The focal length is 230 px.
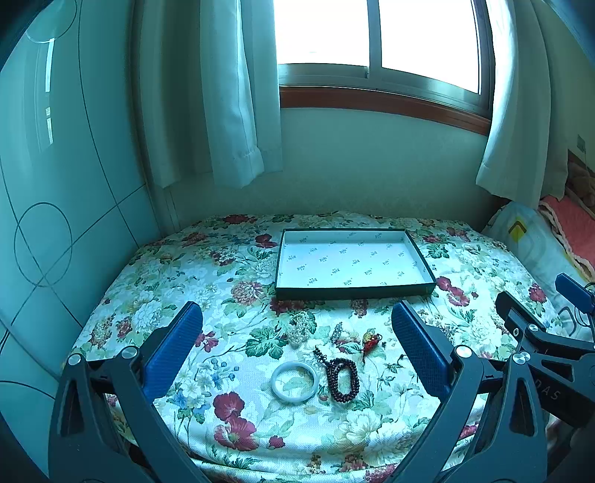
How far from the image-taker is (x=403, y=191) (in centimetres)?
76.6

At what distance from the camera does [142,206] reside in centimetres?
69.0

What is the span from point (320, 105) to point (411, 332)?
699 millimetres

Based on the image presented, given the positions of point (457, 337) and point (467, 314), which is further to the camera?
point (467, 314)

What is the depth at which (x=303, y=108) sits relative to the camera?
2.076 ft

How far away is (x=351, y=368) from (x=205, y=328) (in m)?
0.262

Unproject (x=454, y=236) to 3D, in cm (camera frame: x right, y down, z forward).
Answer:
(52.3, -1.2, 63.3)

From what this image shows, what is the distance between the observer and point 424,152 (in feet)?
2.219

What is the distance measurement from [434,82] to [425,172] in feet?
1.261

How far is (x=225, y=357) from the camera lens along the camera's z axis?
32.6 centimetres

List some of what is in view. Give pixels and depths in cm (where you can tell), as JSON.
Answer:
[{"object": "shallow dark-rimmed tray", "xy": [286, 260], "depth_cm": 53.3}, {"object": "floral table", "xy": [465, 260], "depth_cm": 50.2}, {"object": "red-and-gold charm", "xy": [372, 340], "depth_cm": 33.9}, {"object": "white bangle", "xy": [295, 395]}, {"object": "glossy cabinet panel", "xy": [56, 186]}]

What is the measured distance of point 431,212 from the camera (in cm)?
80.0

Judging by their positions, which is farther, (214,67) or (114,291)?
(114,291)

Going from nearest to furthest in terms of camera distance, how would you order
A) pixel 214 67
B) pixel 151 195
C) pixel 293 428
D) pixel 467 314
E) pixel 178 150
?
pixel 293 428 < pixel 467 314 < pixel 214 67 < pixel 178 150 < pixel 151 195

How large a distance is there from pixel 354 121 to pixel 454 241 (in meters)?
0.494

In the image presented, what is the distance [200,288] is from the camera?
45.8 cm

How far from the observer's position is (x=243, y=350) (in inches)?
13.30

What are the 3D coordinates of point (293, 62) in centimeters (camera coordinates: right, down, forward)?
(-1.2, -64.0, 64.8)
